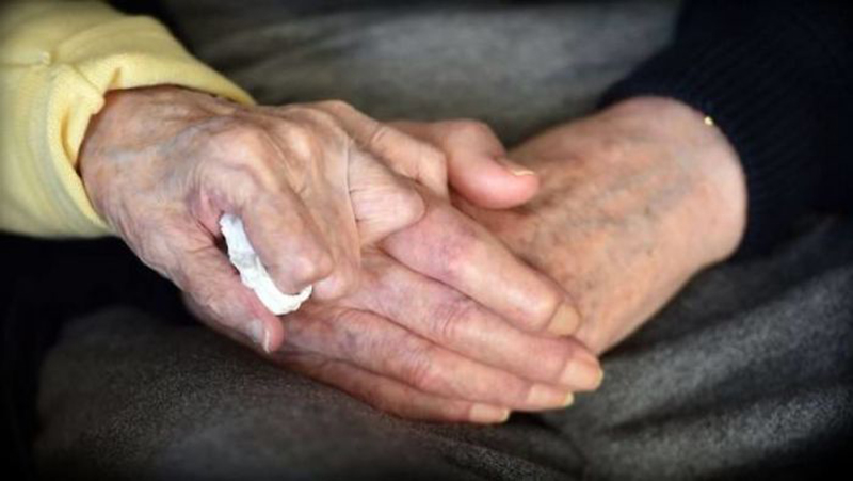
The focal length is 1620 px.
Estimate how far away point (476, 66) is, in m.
0.737
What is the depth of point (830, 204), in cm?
69.6
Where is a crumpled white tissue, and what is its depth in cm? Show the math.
Location: (256, 269)
Opposite edges: (220, 219), (290, 311)
Apparent size = sqrt((290 - 220)^2 + (311 - 219)^2) = 116 px
True size: about 3.8 cm
Depth = focal length * true size / apparent size = 1620 * 3.8 / 116 = 53.1 cm
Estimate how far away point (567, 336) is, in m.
0.601
